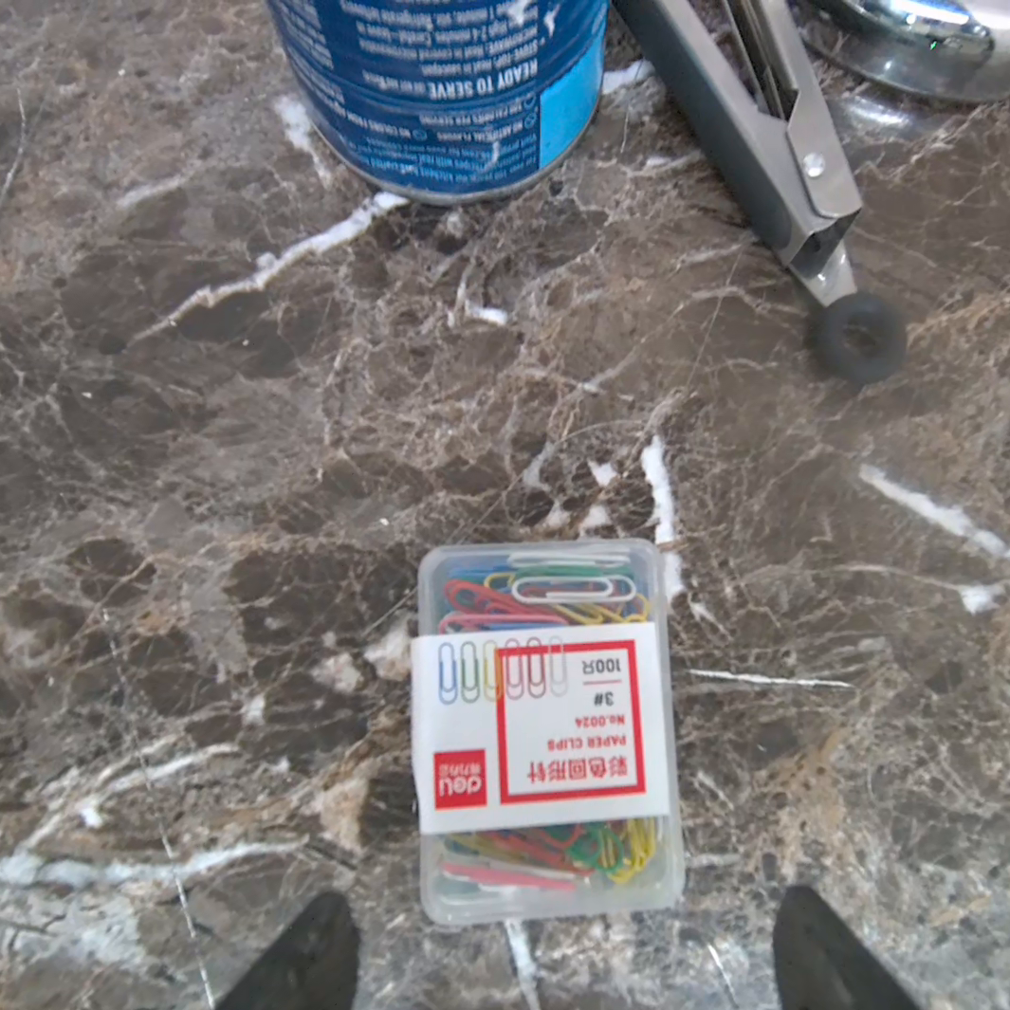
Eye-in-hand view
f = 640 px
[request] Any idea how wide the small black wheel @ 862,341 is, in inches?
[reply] Roughly 0.9in
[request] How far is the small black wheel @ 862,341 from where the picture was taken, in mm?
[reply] Roughly 165mm
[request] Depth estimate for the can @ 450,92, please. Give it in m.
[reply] Roughly 0.139m
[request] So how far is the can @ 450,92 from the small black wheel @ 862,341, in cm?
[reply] Roughly 11.3cm
